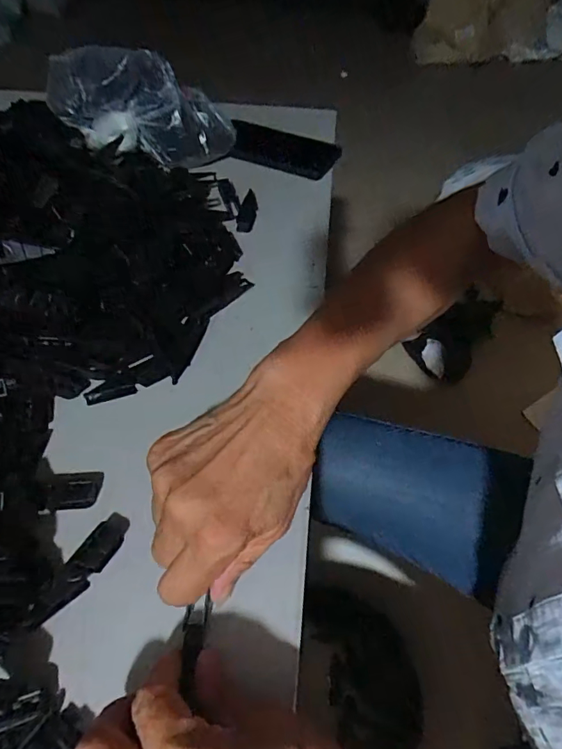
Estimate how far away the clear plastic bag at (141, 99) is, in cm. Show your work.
Opposite edges: (47, 77), (235, 130)
True span ≈ 21.6 cm
Span in the image = √((235 - 47)² + (130 - 77)²) = 195 px
Focal length ≈ 480 px
Depth = focal length × true span / span in the image = 480 × 21.6 / 195 = 53.2 cm
